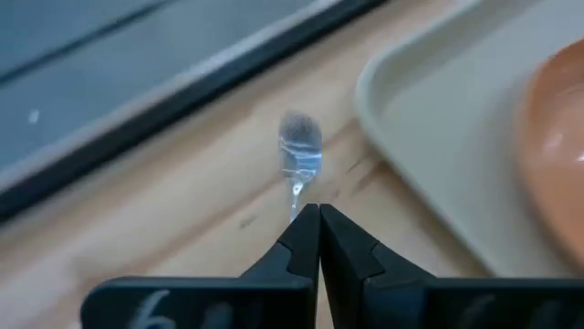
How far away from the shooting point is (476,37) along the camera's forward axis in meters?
0.291

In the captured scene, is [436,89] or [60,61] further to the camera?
[60,61]

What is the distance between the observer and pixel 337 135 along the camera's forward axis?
25.2 centimetres

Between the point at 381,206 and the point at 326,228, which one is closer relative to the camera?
the point at 326,228

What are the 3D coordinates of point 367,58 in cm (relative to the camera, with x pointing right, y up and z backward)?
(7.0, 10.4, -28.3)

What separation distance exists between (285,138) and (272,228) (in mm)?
76

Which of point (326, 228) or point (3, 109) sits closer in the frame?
point (326, 228)

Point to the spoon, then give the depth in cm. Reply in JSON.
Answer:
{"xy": [299, 151], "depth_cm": 24.5}

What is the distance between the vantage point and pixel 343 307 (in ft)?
0.243

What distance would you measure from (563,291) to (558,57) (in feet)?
0.961

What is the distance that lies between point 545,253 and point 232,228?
0.757 feet

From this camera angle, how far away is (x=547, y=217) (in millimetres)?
205

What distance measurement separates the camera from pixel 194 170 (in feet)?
0.798

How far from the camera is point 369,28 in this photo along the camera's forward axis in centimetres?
29.8

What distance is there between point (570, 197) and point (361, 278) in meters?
0.257

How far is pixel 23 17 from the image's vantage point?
1480 millimetres

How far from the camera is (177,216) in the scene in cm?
22.9

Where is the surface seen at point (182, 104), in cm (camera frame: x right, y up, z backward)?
(-9.7, 5.4, -25.6)
